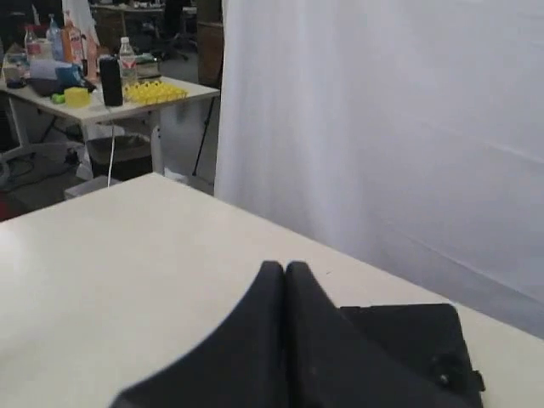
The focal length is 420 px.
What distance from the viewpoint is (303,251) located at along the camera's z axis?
73.9cm

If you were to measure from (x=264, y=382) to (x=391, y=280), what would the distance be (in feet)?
2.208

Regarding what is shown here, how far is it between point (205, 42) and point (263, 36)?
183.2cm

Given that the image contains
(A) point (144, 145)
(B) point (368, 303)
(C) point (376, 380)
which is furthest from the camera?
(A) point (144, 145)

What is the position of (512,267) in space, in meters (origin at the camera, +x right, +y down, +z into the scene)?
(0.408, 0.136, 0.713)

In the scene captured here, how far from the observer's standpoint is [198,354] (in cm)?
7.0

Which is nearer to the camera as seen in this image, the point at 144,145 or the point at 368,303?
the point at 368,303

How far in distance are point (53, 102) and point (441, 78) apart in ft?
3.240

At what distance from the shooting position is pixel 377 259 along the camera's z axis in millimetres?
859

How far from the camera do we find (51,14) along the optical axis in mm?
1588

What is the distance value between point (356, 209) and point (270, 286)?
0.768 m

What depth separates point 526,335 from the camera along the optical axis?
60.3cm

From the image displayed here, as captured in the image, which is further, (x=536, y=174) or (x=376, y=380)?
(x=536, y=174)

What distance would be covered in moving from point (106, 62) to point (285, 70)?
57.2cm

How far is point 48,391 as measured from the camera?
0.452 m

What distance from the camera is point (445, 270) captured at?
2.565 ft

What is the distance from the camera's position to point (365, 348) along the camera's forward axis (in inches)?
2.88

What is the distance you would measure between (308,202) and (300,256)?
0.633 ft

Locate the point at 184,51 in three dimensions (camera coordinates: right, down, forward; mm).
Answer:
(-633, -983, 3061)

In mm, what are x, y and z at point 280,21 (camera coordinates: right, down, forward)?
(17, -319, 815)

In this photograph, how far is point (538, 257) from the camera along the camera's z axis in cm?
68.7

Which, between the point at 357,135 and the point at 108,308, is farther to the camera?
the point at 357,135

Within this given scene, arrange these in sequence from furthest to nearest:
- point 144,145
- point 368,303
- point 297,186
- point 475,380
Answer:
1. point 144,145
2. point 297,186
3. point 368,303
4. point 475,380
